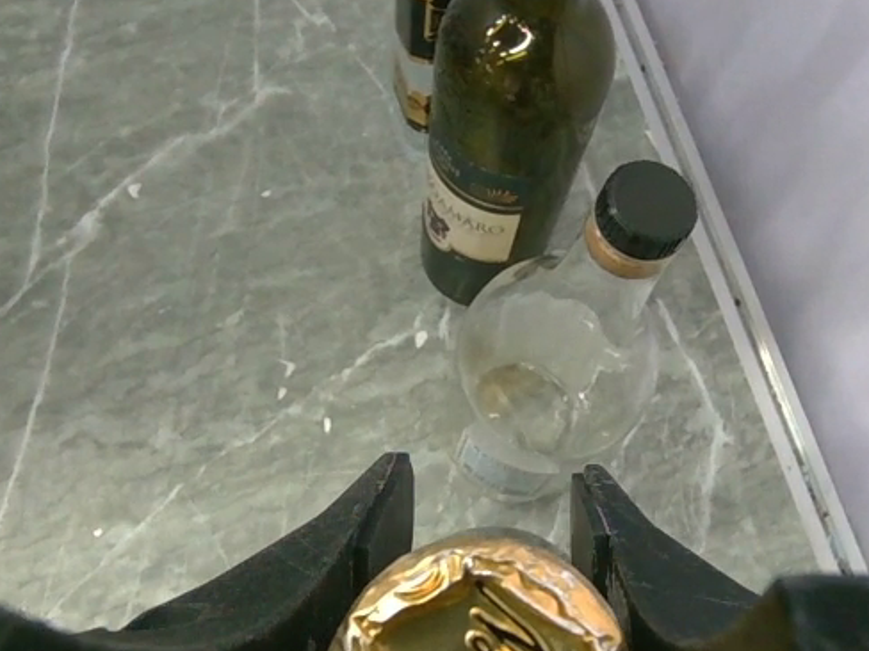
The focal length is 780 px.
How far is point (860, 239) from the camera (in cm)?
45.1
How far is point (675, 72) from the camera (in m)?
0.60
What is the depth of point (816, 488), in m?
0.50
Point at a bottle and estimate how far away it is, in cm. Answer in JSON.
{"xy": [522, 38], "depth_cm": 29.1}
